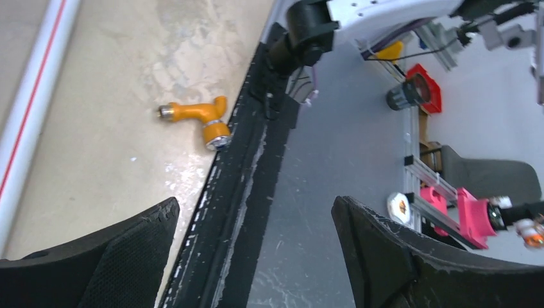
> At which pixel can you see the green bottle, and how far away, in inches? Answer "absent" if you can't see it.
absent
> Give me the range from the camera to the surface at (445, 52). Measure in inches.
45.9 inches
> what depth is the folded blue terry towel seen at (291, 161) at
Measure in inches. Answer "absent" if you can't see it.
absent
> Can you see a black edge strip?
yes
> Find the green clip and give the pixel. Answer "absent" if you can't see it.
absent
